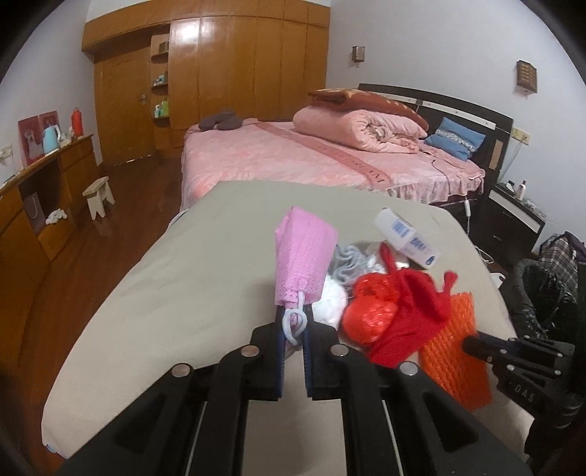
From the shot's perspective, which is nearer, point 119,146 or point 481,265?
point 481,265

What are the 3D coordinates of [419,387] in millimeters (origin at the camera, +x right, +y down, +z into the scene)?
(41, 44, 53)

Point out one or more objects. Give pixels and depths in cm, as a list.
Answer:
- pink bed (311, 157): 86.7 cm
- grey table (183, 275): 25.3 cm
- pink face mask (304, 260): 13.1 cm
- red plastic bag (370, 315): 17.9 cm

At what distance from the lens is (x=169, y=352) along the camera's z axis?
17.3 centimetres

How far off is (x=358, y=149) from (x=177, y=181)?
5.643ft

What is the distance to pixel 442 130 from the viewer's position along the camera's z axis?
4.458ft

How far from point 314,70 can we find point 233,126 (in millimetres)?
2216

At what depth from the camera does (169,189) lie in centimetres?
176.3

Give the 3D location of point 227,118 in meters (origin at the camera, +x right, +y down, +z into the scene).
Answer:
(-0.529, -1.068, 1.539)

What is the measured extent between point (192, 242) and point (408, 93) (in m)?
2.461

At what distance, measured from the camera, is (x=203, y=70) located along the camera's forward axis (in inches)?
78.96

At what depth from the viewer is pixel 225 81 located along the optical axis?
2233 millimetres

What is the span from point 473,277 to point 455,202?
1.133 metres

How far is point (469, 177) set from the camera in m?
1.093

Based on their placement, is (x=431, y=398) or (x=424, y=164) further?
(x=424, y=164)

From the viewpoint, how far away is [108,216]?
137.2cm

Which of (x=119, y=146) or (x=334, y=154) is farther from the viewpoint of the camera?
(x=119, y=146)

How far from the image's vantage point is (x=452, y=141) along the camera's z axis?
1259 millimetres
